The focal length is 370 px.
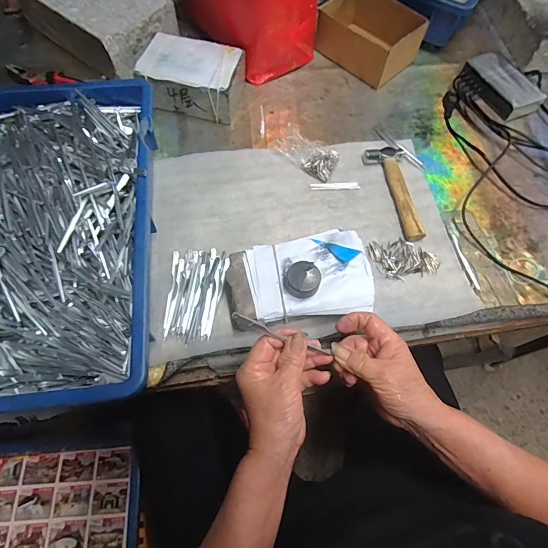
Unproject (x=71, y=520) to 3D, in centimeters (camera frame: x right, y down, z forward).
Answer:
(-31.2, 38.0, 56.3)

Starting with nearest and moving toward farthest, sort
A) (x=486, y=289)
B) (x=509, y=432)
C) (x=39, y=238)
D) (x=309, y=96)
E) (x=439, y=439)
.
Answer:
(x=439, y=439) < (x=39, y=238) < (x=486, y=289) < (x=309, y=96) < (x=509, y=432)

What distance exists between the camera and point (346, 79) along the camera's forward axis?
62.4cm

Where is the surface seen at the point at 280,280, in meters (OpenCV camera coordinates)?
(0.007, 0.008, 0.422)

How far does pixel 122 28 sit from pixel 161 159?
0.20 metres

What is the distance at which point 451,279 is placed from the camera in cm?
47.3

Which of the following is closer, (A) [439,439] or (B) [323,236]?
(A) [439,439]

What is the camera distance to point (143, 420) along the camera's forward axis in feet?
1.87

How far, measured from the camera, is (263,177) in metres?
0.53

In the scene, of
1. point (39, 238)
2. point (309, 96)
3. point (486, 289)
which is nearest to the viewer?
point (39, 238)

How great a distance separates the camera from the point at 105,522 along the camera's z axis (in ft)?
1.86

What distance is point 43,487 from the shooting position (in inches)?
22.88

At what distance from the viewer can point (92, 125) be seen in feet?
1.52

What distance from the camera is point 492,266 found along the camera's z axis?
1.594ft

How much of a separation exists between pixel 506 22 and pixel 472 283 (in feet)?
1.75

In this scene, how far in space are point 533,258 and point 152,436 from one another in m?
0.62

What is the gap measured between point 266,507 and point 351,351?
151 mm

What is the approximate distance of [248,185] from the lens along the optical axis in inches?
20.59

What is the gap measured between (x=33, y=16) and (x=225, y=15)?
33.1 centimetres

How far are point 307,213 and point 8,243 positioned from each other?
0.36 meters

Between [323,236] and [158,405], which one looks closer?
[323,236]

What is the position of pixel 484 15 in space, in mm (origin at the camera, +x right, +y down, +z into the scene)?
(408, -500, 706)

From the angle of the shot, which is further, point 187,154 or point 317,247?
point 187,154
